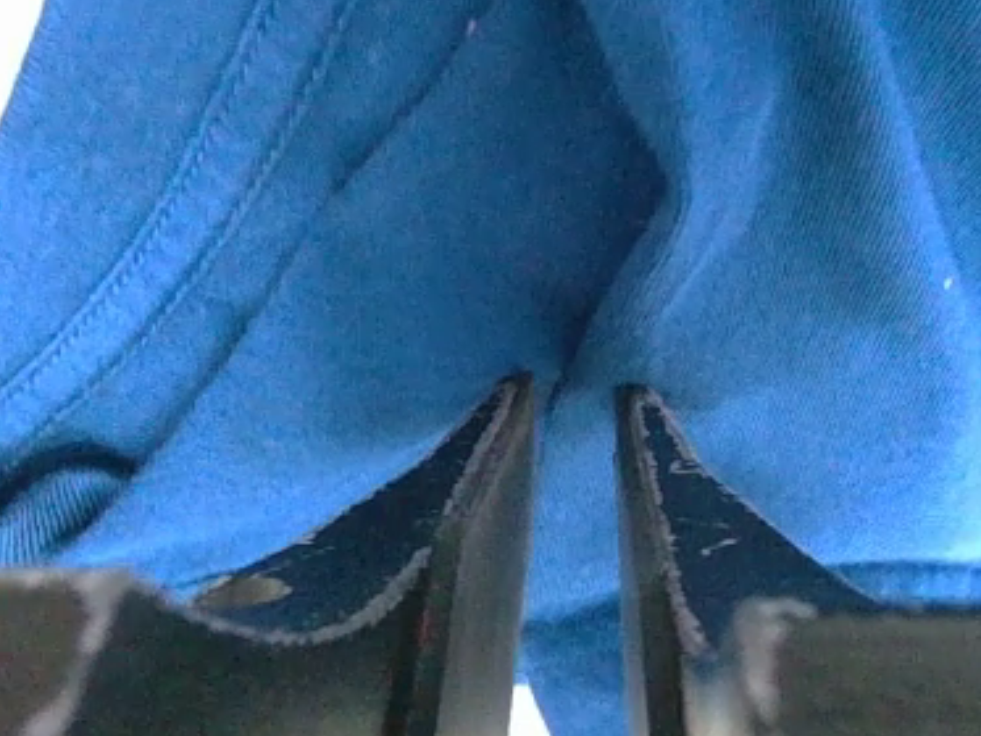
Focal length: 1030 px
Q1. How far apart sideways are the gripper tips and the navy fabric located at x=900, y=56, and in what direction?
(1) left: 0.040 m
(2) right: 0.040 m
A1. (2) right: 0.040 m

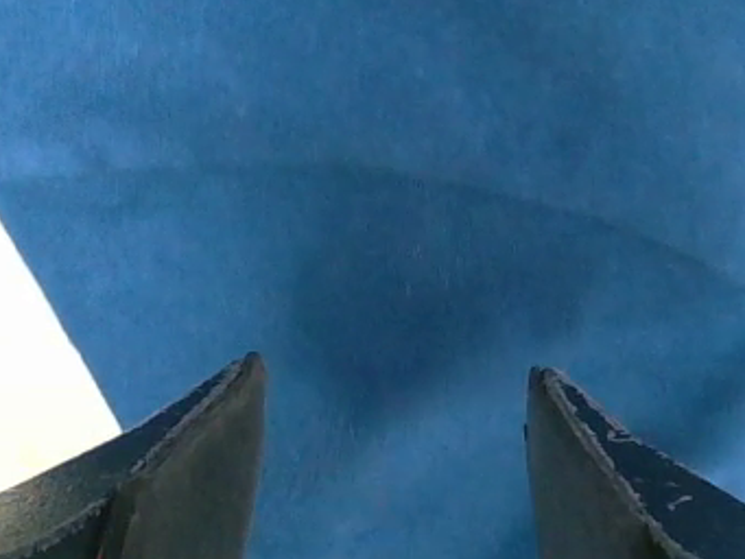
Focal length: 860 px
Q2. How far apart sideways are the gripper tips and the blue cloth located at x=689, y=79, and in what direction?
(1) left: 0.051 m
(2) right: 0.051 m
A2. (2) right: 0.051 m

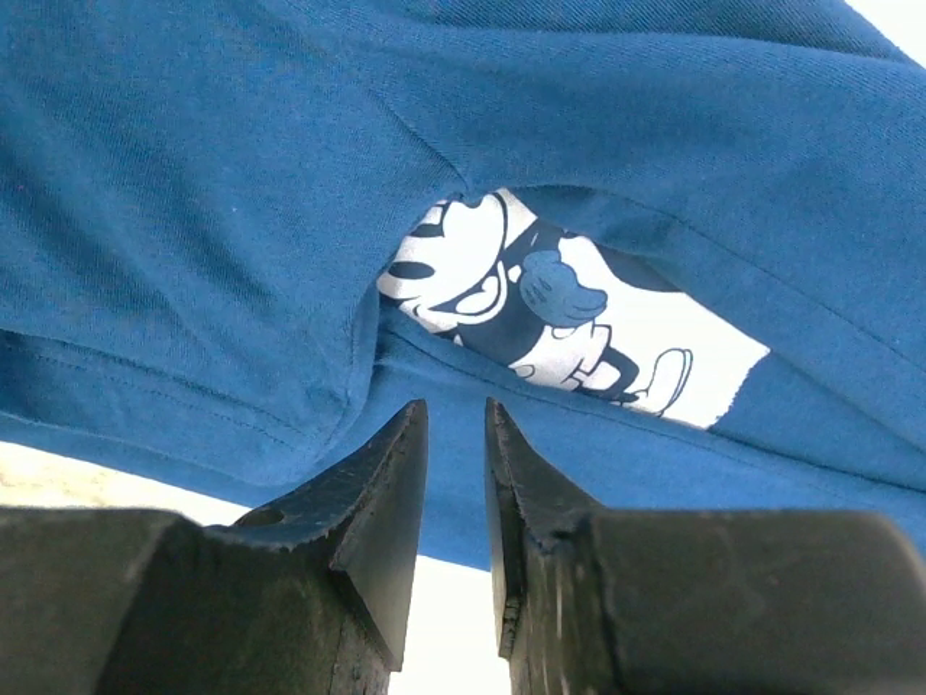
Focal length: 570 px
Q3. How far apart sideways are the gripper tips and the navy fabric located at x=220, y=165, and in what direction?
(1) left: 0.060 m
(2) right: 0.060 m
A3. (1) left: 0.060 m

